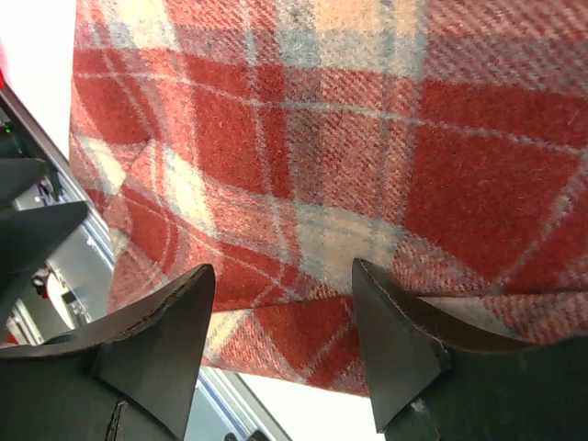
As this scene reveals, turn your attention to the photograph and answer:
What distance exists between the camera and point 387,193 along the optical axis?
117mm

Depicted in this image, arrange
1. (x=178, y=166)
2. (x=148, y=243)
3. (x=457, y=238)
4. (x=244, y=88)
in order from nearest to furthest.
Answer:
(x=457, y=238), (x=244, y=88), (x=178, y=166), (x=148, y=243)

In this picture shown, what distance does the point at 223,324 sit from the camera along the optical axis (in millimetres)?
190

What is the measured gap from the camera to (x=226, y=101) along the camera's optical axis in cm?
14.5

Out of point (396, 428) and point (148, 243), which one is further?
point (148, 243)

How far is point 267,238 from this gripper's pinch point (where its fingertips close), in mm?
21

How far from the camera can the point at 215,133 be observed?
0.514ft

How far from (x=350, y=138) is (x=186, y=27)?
0.082m

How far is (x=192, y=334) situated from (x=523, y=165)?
0.352 ft

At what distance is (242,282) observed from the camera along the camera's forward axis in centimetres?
18.6

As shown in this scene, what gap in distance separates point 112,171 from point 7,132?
1.140 ft

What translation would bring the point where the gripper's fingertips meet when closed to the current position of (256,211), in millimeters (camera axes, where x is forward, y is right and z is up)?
(11, -12, 24)

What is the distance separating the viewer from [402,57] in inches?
3.89

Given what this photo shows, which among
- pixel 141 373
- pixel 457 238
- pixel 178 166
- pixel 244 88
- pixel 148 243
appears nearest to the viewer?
pixel 141 373

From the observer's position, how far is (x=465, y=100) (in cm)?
9.4

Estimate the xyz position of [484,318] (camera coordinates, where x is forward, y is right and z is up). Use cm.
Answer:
(10.8, 5.6, -2.8)

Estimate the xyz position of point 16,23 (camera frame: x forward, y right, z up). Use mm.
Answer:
(281, -217, 156)

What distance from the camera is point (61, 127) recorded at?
0.321 m

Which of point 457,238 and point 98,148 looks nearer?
point 457,238

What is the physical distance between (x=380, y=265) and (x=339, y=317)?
0.034 metres

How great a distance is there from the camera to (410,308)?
0.094 meters

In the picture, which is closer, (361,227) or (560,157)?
(560,157)

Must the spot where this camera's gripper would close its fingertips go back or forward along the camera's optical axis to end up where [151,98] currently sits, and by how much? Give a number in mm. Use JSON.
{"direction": "forward", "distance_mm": 32}

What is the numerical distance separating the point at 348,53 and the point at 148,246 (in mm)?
185

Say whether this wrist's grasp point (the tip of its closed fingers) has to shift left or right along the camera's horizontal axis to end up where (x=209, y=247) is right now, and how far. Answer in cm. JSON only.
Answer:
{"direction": "left", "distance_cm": 4.1}

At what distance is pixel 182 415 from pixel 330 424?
145 millimetres

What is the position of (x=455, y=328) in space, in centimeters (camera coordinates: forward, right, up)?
(7.9, 3.5, -2.3)
